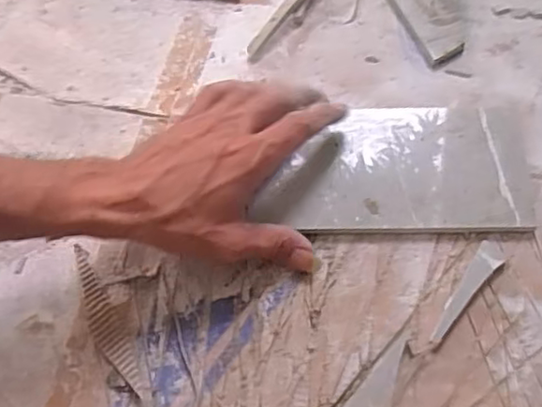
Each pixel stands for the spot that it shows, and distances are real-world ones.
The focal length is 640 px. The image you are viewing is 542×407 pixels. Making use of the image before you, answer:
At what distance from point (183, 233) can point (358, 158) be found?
0.492ft

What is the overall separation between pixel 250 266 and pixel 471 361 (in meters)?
0.158

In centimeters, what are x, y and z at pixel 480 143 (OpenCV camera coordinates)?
(15.4, -4.4, 47.0)

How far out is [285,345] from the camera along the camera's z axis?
1.375 ft

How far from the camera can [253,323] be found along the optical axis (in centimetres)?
42.7

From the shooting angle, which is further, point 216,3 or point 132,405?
point 216,3

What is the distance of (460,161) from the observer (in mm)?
463

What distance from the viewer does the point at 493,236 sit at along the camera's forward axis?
1.460ft

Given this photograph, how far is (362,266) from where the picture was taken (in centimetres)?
44.0

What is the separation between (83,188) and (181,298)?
0.108 meters

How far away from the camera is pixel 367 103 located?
1.641 feet

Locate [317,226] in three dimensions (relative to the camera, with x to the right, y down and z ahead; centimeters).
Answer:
(3.3, 1.6, 45.1)

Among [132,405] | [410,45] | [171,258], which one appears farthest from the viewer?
[410,45]

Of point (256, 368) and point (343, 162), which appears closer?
point (256, 368)

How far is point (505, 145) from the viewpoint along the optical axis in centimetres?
47.2

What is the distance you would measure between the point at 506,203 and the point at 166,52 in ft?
1.001

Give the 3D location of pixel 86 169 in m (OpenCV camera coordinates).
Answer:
(-0.113, -0.021, 0.392)

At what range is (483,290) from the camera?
426 mm

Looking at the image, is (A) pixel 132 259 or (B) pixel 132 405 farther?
(A) pixel 132 259

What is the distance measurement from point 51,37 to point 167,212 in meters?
0.263

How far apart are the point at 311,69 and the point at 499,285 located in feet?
0.741

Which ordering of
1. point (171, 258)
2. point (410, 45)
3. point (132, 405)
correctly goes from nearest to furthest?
point (132, 405), point (171, 258), point (410, 45)

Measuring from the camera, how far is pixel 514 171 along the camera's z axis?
18.19 inches
